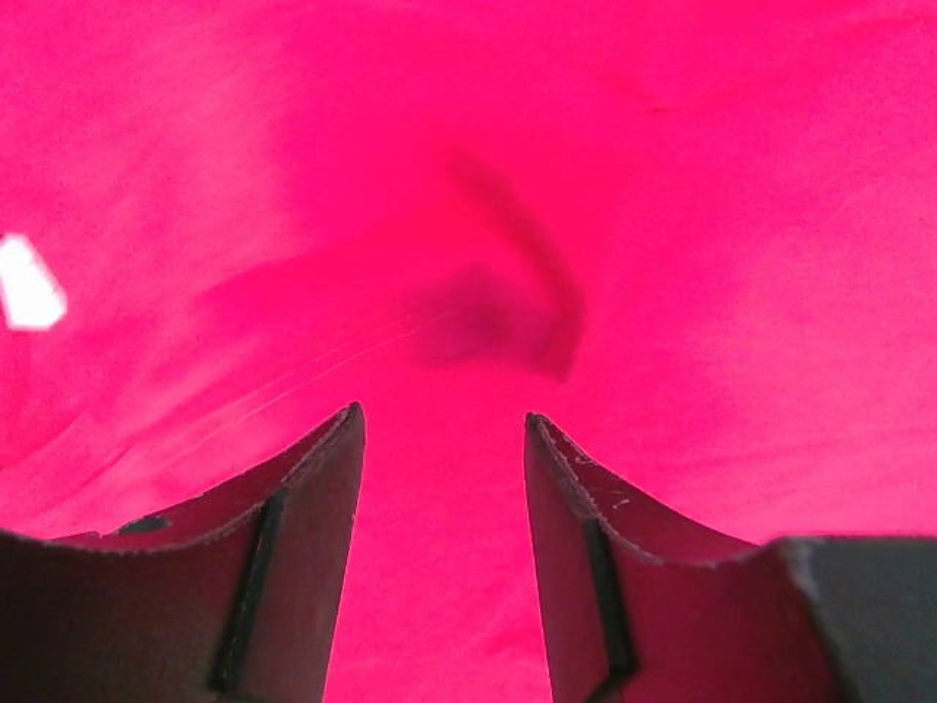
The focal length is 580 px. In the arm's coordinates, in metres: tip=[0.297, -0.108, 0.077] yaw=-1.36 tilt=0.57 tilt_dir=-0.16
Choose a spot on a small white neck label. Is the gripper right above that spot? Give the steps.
Small white neck label: pixel (34, 300)
Going straight down, the gripper lands at: (411, 341)
Error right in the image ≈ -0.118 m
Error up in the image ≈ 0.021 m
Image right, in the arm's axes = (cos(yaw), sin(yaw)) = (cos(-1.36), sin(-1.36)) = (0.209, -0.978)
Image up, in the arm's axes = (-sin(yaw), cos(yaw)) = (0.978, 0.209)
Move = error right × image right + error up × image up = -0.118 × (0.209, -0.978) + 0.021 × (0.978, 0.209) = (-0.004, 0.120) m
Target = tip + move = (0.297, -0.108) + (-0.004, 0.120) = (0.293, 0.012) m
Distance to move = √((-0.004)² + 0.120²) = 0.120 m
Lined up (within 0.02 m)? 0.120 ≥ 0.02, so no
